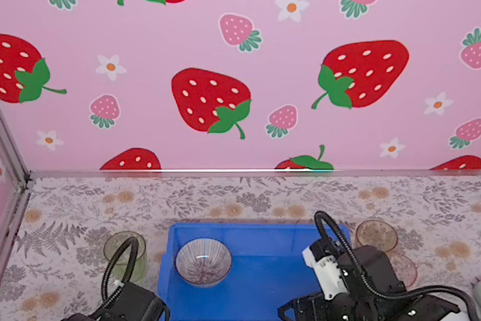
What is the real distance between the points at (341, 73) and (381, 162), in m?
0.289
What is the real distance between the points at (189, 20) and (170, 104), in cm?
21.7
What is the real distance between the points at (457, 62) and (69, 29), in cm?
79.2
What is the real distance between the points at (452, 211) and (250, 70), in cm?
57.2
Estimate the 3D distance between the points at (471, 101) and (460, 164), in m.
0.200
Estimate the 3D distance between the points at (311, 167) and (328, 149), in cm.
7.0
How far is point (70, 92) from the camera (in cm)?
111.0
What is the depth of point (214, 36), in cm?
100.2
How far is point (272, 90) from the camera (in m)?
1.107
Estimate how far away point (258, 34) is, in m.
1.007
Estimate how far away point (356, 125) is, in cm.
116.5
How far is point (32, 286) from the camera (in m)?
1.043
